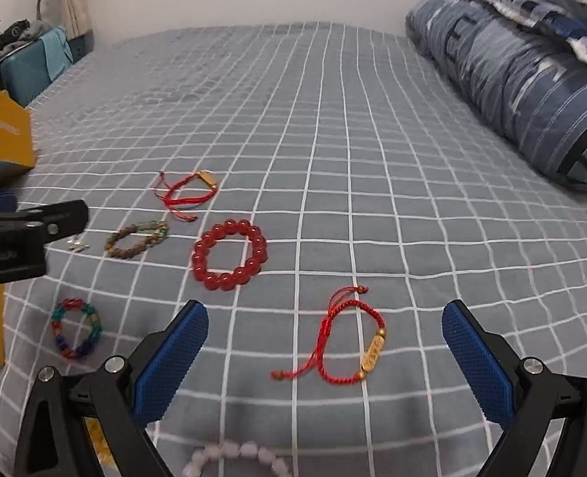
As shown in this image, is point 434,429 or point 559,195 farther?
point 559,195

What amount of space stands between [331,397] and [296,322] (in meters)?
0.065

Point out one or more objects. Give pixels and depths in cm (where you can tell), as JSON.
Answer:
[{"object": "folded blue duvet", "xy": [542, 73], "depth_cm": 29.3}, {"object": "red bead bracelet", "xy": [229, 254]}]

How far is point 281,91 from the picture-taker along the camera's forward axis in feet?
1.859

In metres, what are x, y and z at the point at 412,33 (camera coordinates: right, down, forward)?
(0.427, -0.777, 0.817)

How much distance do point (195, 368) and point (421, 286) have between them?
7.87 inches

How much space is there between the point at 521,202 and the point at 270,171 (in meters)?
0.346

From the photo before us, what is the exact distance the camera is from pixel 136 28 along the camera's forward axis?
88.1 cm

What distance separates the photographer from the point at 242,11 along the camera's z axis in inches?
33.55

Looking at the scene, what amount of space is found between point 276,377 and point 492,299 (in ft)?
0.669

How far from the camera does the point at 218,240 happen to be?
0.894 feet

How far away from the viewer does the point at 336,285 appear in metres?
0.241

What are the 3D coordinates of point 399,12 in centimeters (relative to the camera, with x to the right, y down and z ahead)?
(37.6, -86.1, 79.5)

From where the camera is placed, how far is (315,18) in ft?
2.832

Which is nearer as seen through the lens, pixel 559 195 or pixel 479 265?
pixel 479 265

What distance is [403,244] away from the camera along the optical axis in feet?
0.878

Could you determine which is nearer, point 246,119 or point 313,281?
point 313,281

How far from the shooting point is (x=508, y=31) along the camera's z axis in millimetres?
373
